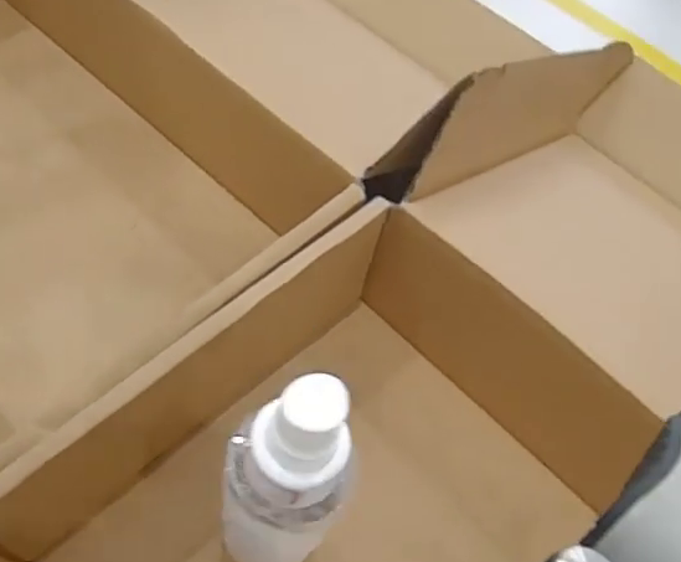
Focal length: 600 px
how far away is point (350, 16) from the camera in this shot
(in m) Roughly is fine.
Close to 0.47 metres.
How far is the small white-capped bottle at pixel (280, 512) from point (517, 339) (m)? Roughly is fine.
approx 0.14 metres
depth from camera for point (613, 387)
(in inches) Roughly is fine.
About 9 inches.
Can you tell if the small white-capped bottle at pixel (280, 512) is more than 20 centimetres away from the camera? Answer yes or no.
No.
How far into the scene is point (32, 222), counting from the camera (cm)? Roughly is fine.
Looks like 31 centimetres.
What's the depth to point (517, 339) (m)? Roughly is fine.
Maybe 0.25 metres.
